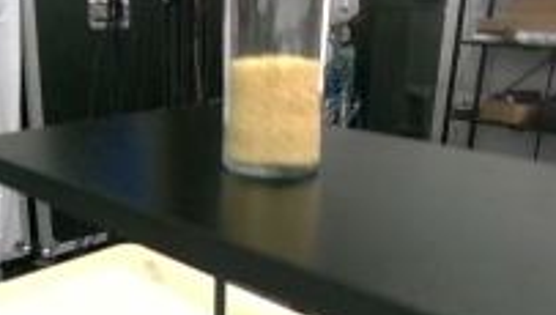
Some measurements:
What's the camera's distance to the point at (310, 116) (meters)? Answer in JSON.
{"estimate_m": 0.27}
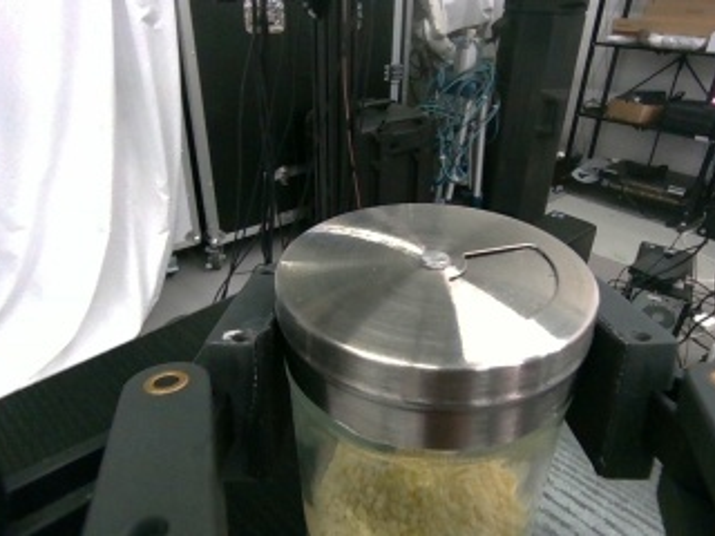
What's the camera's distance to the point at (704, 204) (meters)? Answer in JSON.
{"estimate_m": 2.30}
